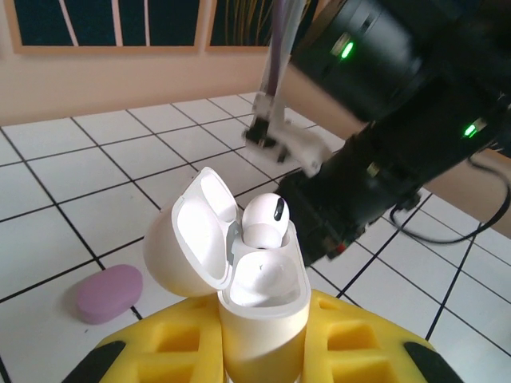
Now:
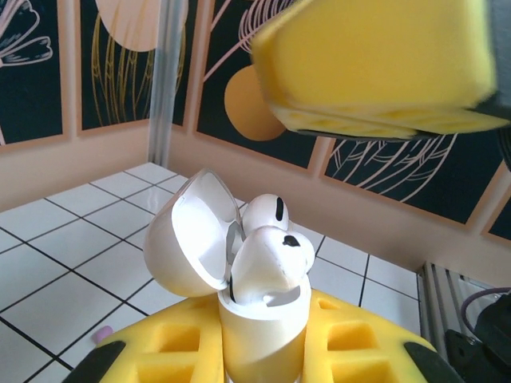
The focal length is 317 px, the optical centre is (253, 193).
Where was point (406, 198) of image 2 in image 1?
out of view
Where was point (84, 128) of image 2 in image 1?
[211, 43]
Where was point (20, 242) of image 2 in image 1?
[150, 133]
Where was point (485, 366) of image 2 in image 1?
out of view
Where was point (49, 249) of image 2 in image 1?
[172, 143]
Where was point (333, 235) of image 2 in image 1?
[440, 198]
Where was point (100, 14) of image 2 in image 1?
out of view
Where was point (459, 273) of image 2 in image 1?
out of view
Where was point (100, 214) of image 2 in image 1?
[214, 125]
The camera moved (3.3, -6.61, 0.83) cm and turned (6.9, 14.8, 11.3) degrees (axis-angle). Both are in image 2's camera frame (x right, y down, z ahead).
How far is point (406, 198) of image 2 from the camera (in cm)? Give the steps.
Same point in image 1: out of view, so can't triangulate
Depth ~ 67.9 cm
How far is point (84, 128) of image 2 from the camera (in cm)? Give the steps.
Same point in image 1: (211, 43)
Lens distortion: small
Without the rotation = (211, 43) rotated by (-6.9, -14.8, -11.3) degrees = (101, 97)
Disparity in y = 97 - 128 = -31 px
Pixels from centre = 97 - 193 = -96 px
Depth = (focal length * move down - pixels from centre * move ahead) / disparity = (317 * (-6.61) - (-96) * 0.83) / (-31) = (-2095.37 - (-79.68)) / (-31) = -2015.69 / (-31) = 65.0 cm
